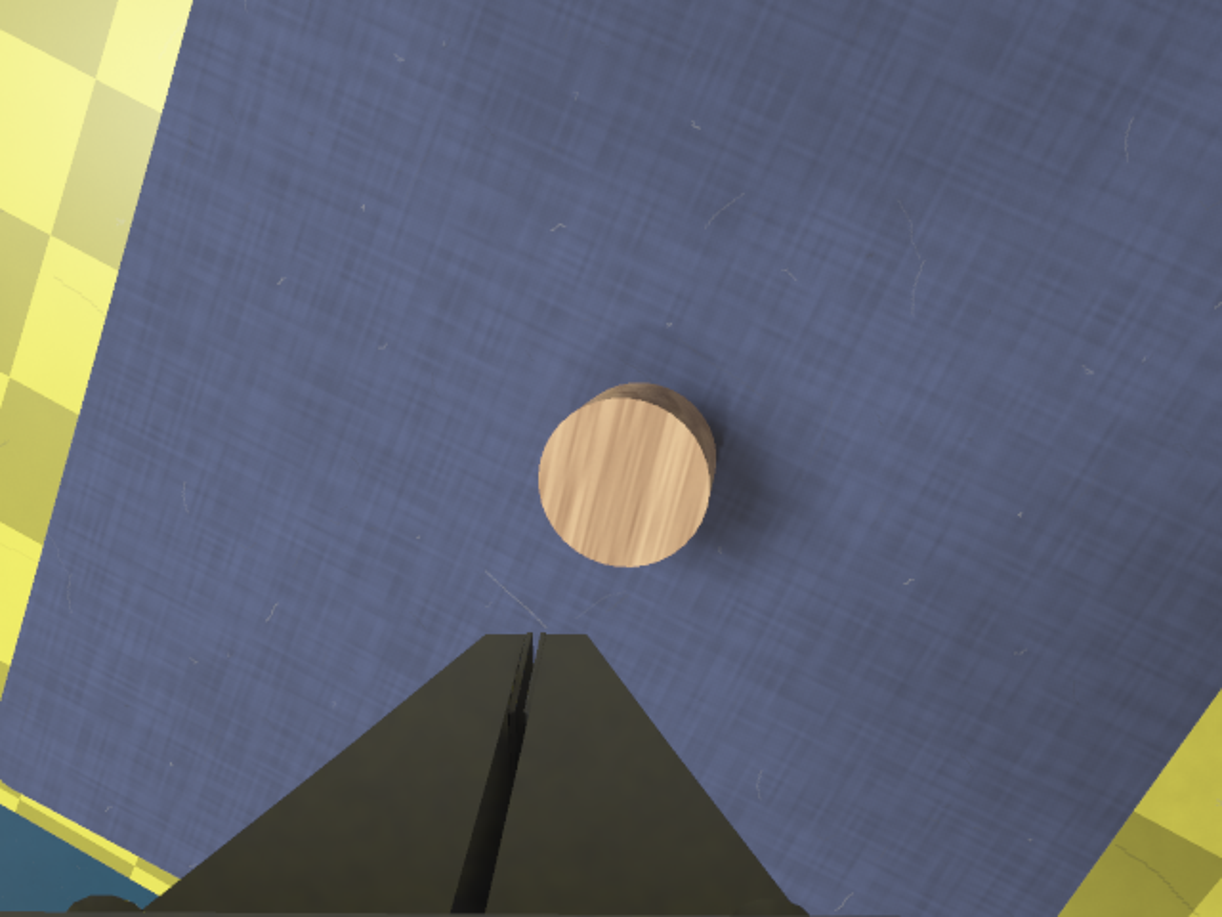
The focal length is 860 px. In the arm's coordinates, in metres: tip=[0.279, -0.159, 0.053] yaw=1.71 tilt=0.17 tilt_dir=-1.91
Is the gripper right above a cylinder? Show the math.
Cylinder: at (629, 474)
Spot straight below the gripper: (642, 499)
Gap right in the picture ≈ -0.003 m
Gap up in the picture ≈ 0.006 m
Picture right, in the arm's axes = (cos(yaw), sin(yaw)) = (cos(1.71), sin(1.71)) = (-0.139, 0.990)
Picture up, in the arm's axes = (-sin(yaw), cos(yaw)) = (-0.990, -0.139)
Move = gap right · picture right + gap up · picture up = -0.003 · (-0.139, 0.990) + 0.006 · (-0.990, -0.139) = (-0.006, -0.004) m
Goal = tip + move = (0.279, -0.159) + (-0.006, -0.004) = (0.273, -0.163) m
Length of the move = √((-0.006)² + (-0.004)²) = 0.007 m
Lined up (within 0.02 m)? 0.007 < 0.02, so yes
